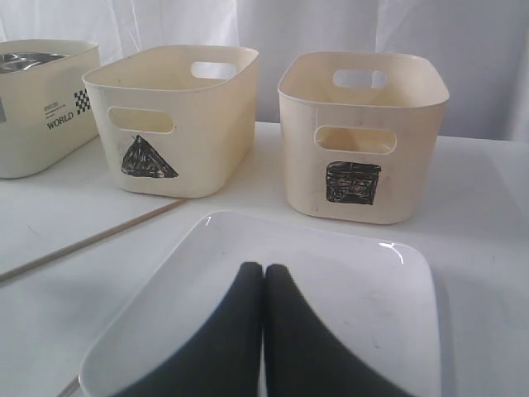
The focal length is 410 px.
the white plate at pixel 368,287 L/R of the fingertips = Right.
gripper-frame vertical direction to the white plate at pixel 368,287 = Down.
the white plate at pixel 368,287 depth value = 14.4 inches.
